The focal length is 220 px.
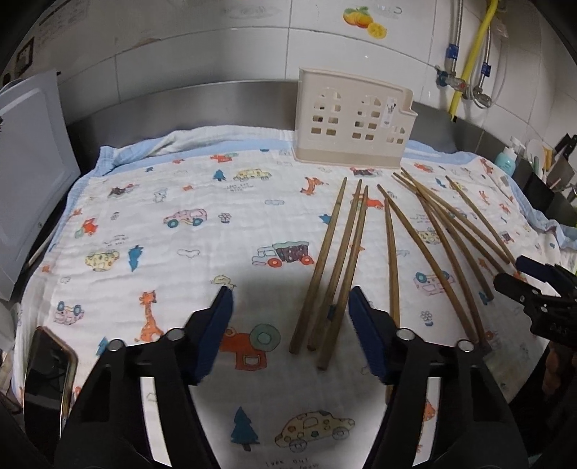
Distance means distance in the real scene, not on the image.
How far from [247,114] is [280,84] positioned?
81 mm

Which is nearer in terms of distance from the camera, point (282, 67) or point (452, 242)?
point (452, 242)

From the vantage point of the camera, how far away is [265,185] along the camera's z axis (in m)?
0.28

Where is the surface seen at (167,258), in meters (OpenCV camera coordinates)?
(-0.116, 0.024, 0.185)

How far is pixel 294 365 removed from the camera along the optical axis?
13.3 cm

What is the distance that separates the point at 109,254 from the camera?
178 millimetres

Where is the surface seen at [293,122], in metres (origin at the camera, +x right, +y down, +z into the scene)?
(0.004, -0.209, 0.382)

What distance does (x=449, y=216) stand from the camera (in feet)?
0.84

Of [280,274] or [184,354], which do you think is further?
[280,274]

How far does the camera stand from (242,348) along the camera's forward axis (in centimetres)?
13.8

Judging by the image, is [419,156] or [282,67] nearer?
[282,67]

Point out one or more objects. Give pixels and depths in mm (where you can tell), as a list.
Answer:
- white appliance [28,173]
- dark phone [47,371]
- cream plastic utensil holder [352,121]: 282 mm
- printed cloth [162,234]: 205 mm

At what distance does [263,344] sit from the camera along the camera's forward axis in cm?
14.2

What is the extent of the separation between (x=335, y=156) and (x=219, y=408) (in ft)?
1.11

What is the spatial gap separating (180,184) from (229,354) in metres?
0.23

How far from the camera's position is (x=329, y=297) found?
0.569 ft

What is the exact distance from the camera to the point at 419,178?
33.8 cm

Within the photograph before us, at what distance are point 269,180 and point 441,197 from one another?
0.28 meters
